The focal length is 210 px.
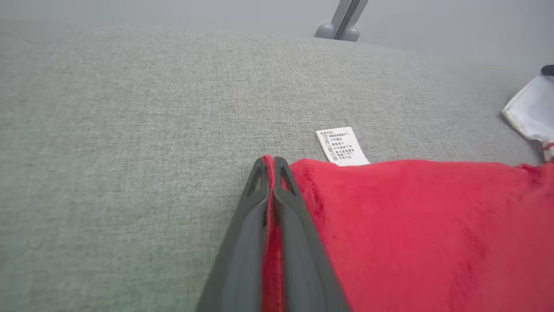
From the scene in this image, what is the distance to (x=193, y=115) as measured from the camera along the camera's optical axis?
0.124 meters

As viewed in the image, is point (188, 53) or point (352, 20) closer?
point (188, 53)

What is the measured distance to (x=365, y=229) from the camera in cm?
10.3

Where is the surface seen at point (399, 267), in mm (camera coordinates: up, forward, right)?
(-54, 96, 57)

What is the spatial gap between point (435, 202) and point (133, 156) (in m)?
0.166

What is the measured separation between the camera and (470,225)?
0.377 feet

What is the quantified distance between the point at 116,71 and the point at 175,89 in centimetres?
4.2

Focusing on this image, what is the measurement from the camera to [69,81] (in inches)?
4.85

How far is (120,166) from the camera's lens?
0.100 metres

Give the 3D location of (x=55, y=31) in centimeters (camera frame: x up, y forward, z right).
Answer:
(9.2, 15.1, -17.0)

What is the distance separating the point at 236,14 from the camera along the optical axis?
0.433 meters

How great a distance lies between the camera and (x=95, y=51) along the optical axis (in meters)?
0.143

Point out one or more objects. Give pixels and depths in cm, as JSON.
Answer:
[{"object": "label", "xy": [342, 146], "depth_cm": 13.1}, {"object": "garment", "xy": [424, 234], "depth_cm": 10.7}]

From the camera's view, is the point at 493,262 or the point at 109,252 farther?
the point at 493,262

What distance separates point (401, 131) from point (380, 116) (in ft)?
0.059

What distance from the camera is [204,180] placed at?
0.342 ft

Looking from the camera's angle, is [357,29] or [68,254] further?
[357,29]

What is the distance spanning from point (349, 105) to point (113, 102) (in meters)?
0.153
